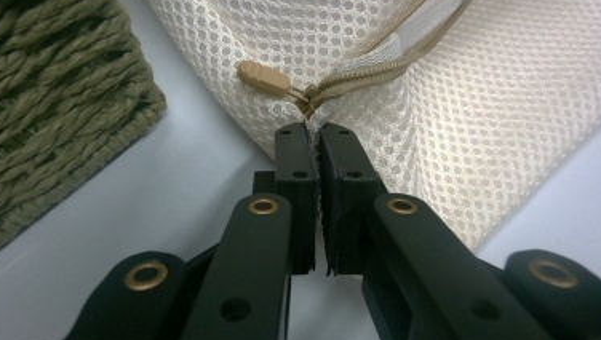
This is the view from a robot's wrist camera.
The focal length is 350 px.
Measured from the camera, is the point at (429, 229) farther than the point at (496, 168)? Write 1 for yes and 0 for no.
0
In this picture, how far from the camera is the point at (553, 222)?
12 cm
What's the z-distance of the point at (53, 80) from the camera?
8 cm
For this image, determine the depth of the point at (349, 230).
7 cm
